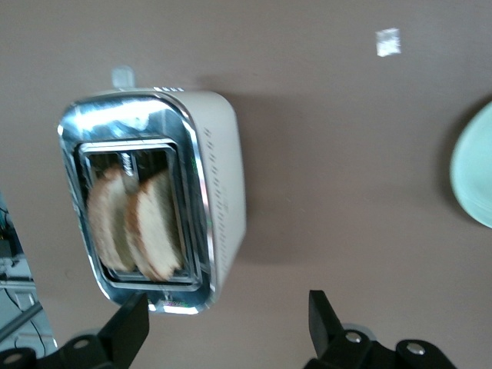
> How far is the mint-green plate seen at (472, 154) from me, looking through this camera?
39.3 centimeters.
> how far sideways is the mint-green plate from the tool tip
Right: 30.8 centimeters.
> What is the lateral distance, with direction, from the gripper tips to the pale brown-crusted bread slice seen at (152, 237)?
Left: 8.2 centimeters.
> Need the left-right offset of the toaster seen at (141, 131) wrt the fingertips.
Left: 9.1 centimeters.
